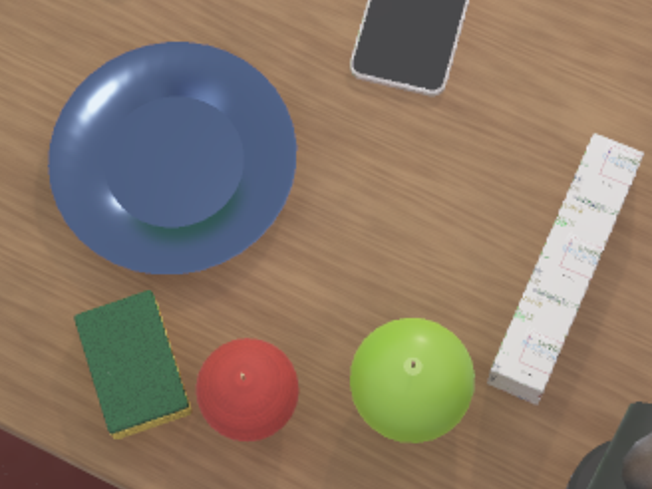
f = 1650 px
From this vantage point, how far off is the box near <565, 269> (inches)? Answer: 44
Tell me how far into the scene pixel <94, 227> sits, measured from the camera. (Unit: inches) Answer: 46
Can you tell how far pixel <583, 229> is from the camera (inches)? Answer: 45
